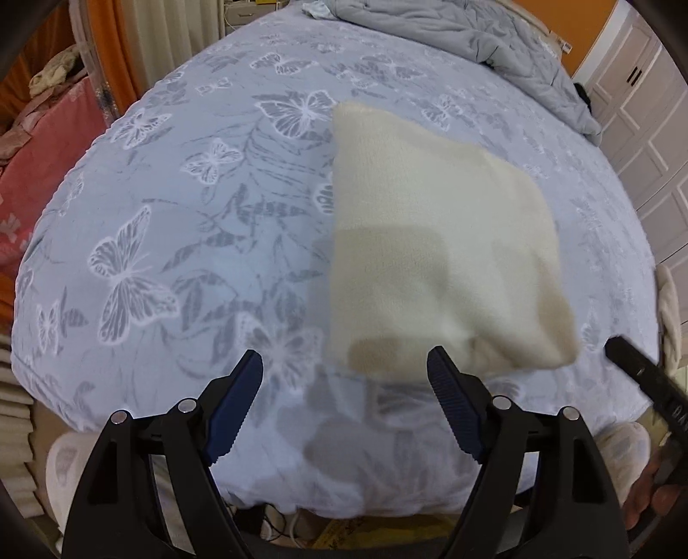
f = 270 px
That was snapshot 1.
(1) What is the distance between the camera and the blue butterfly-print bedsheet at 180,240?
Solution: 8.2 in from the camera.
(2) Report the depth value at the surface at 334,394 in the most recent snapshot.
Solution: 7.3 in, roughly.
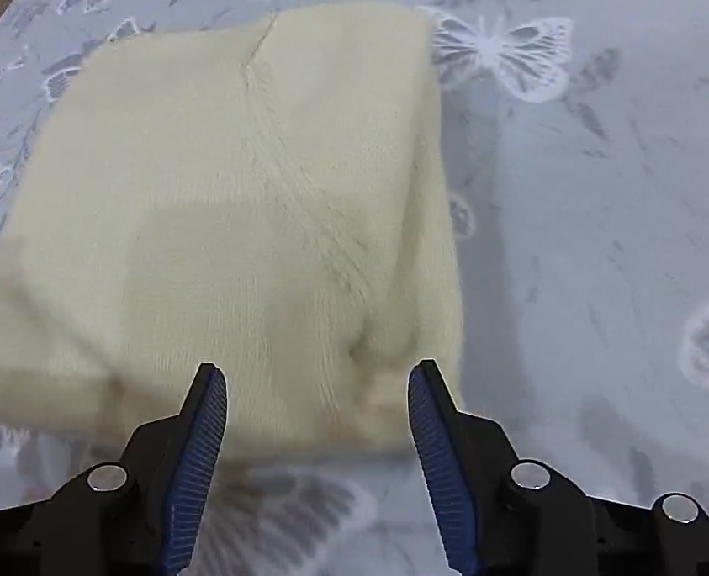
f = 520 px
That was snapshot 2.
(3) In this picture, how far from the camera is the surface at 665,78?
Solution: Approximately 10.3 in.
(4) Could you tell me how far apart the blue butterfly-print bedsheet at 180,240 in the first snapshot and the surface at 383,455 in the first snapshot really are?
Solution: 9.9 in or so.
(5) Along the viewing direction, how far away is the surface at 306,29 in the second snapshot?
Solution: It's 10.3 in away.
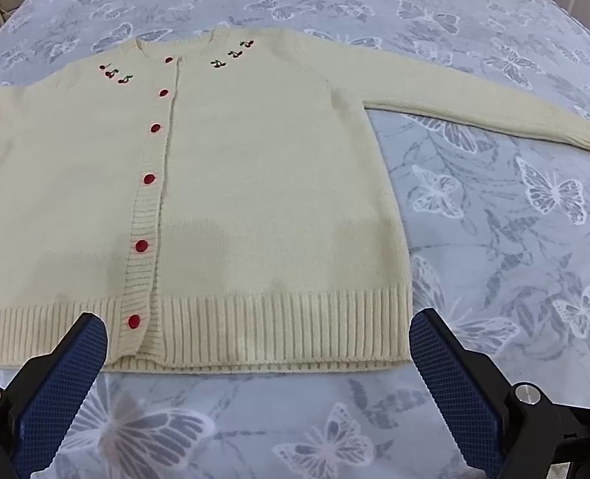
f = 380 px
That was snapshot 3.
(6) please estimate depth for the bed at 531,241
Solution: Roughly 14.1 in from the viewpoint.
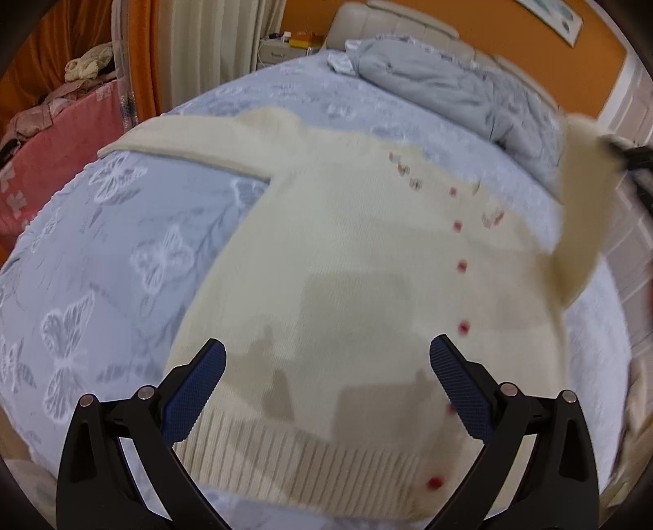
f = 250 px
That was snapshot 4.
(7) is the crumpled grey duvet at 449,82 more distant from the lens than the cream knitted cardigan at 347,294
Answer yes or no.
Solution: yes
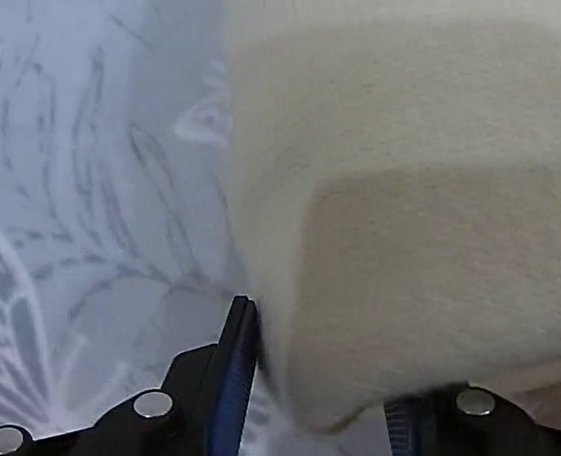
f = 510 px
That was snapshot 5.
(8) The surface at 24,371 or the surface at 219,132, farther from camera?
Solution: I think the surface at 219,132.
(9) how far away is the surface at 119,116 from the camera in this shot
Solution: 8.2 in, roughly.
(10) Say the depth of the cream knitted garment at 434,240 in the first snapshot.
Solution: Somewhere near 6.1 in.
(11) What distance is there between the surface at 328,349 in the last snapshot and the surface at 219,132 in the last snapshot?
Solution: Around 5.6 in, point to point.
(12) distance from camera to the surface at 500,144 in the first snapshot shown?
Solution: That's 15.0 in.
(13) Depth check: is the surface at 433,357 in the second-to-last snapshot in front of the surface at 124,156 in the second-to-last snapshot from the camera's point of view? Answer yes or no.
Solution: yes
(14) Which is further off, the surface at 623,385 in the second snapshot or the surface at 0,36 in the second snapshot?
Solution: That would be the surface at 0,36 in the second snapshot.
